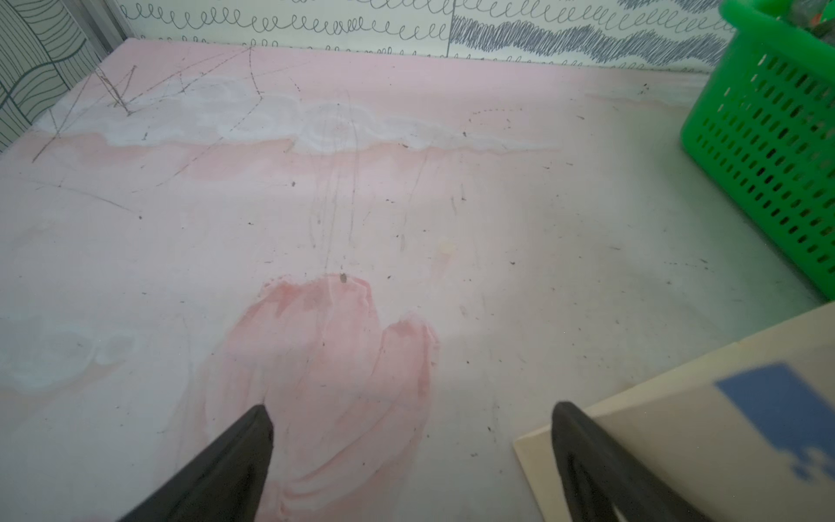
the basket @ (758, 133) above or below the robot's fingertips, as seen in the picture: above
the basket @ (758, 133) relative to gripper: right 24 cm, up 7 cm and forward 15 cm
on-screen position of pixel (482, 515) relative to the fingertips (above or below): below
